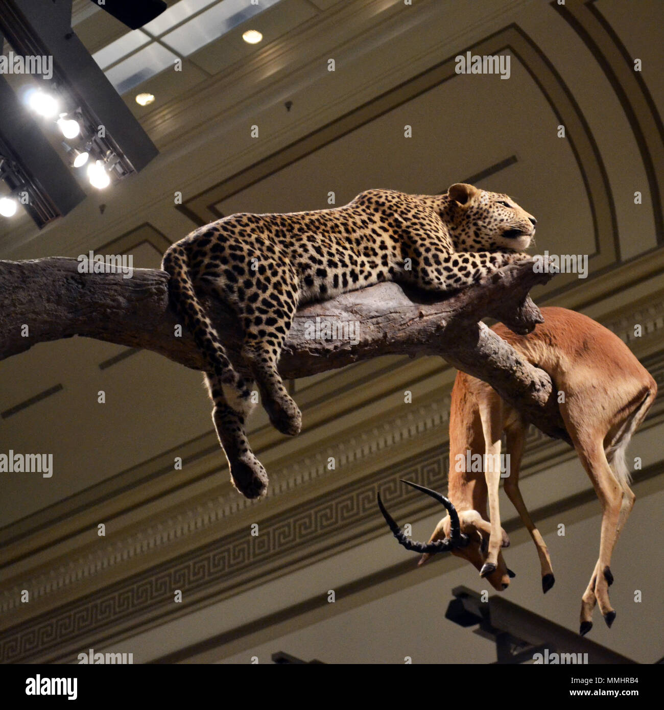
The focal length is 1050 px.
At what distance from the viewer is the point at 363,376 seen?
9680 mm

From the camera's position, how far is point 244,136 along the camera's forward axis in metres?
9.19

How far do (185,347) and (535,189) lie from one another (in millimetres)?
6569

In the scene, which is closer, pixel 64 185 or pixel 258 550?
pixel 64 185

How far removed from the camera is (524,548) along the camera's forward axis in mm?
7895

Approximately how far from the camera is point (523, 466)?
825cm

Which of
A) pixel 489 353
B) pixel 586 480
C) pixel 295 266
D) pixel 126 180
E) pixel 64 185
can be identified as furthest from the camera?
pixel 126 180

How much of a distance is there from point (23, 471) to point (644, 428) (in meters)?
6.83

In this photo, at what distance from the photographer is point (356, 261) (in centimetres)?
316

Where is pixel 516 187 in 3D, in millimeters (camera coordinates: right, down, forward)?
(1560, -1417, 8867)

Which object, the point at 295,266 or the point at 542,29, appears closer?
the point at 295,266

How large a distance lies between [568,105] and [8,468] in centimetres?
696

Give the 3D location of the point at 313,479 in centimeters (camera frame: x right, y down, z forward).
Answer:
(-17, 114, 963)

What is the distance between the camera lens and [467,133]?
8766 mm

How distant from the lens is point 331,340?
9.71ft

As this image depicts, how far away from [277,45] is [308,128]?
783 millimetres

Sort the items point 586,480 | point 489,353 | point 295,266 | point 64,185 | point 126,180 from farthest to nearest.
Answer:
point 126,180 > point 586,480 > point 64,185 > point 489,353 > point 295,266

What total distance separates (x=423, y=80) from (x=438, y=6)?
583 mm

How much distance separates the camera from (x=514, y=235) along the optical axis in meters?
3.66

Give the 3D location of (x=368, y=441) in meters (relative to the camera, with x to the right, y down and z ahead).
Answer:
(0.32, 0.77, 9.45)

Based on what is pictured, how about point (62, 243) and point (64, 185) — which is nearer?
point (64, 185)

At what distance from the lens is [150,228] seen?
9.91m

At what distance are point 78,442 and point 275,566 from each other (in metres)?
2.85
